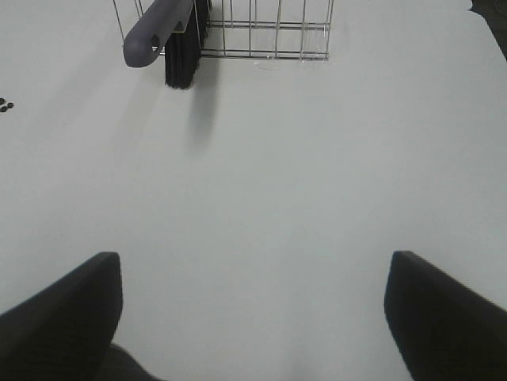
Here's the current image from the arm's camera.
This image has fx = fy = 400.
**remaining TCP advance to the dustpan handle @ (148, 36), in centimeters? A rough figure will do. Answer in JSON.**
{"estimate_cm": 29}

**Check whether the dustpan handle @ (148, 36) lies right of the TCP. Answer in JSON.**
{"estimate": false}

